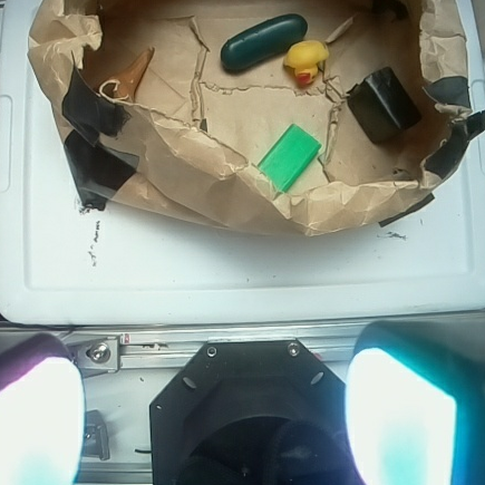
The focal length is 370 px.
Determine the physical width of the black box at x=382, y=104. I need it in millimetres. 41 mm
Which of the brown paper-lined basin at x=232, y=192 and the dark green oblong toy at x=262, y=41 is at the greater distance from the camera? the dark green oblong toy
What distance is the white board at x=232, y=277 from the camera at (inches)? 11.6 in
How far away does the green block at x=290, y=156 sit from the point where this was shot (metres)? 0.287 m
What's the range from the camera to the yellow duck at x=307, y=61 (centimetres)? 28.0 cm
